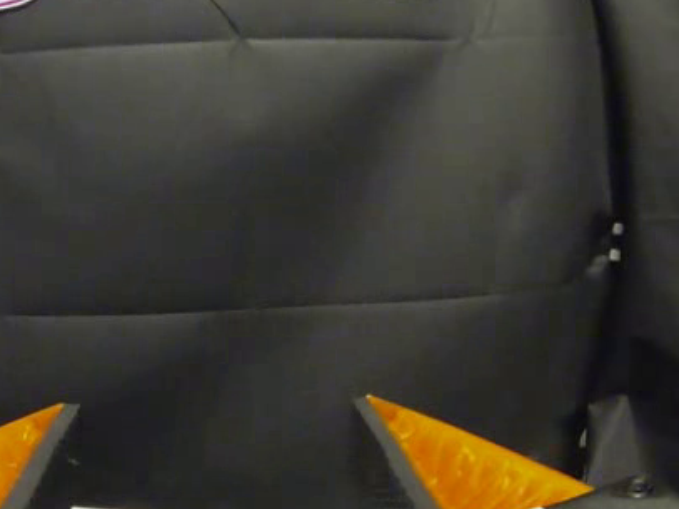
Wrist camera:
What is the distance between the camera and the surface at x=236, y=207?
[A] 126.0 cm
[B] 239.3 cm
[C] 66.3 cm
[C] 66.3 cm
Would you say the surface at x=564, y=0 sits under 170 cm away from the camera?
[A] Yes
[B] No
[A] Yes
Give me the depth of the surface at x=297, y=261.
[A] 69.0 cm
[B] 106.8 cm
[A] 69.0 cm
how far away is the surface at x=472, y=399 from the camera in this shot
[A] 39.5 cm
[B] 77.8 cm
[B] 77.8 cm
